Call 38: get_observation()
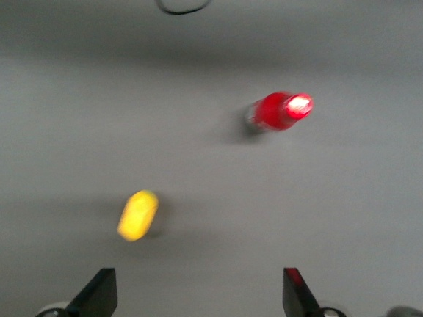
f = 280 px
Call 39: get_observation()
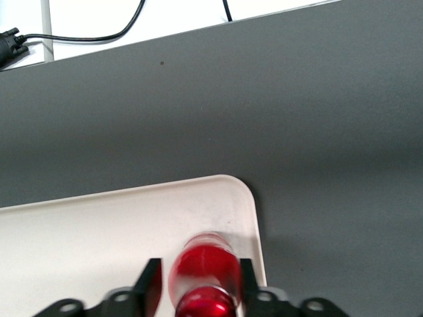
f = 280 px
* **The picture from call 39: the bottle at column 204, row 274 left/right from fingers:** Right by 0.5 cm.
